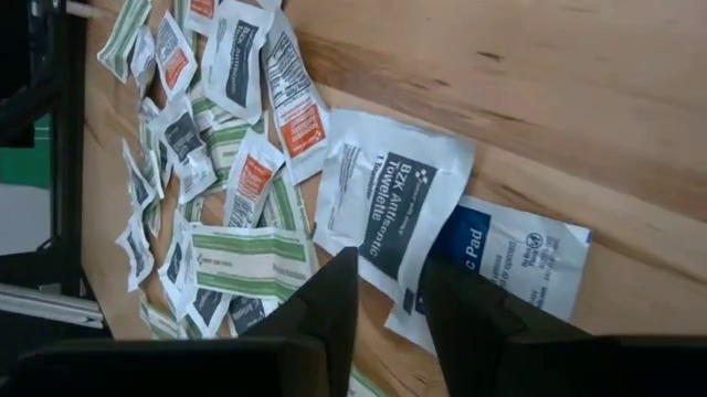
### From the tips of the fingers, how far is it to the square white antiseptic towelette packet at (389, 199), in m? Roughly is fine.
~0.02 m

